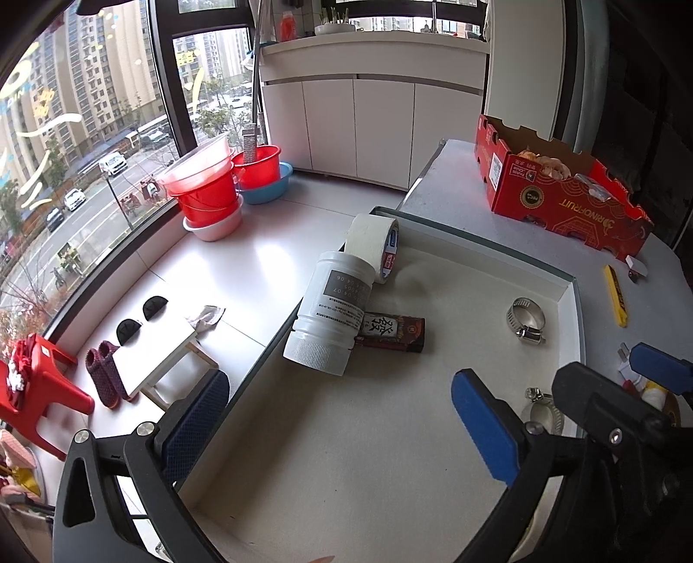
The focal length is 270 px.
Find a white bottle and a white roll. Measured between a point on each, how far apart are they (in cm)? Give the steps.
White bottle: pixel (333, 305), depth ≈ 15.0 cm
White roll: pixel (371, 237), depth ≈ 18.3 cm
Difference in the image plane ≈ 5.3 cm
Depth difference = 18.3 - 15.0 = 3.3 cm
Distance = sqrt(difference in the image plane^2 + depth difference^2) = sqrt(5.3^2 + 3.3^2) = 6.2 cm
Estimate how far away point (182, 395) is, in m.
0.694
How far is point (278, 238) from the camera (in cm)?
113.1
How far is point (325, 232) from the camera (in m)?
1.136
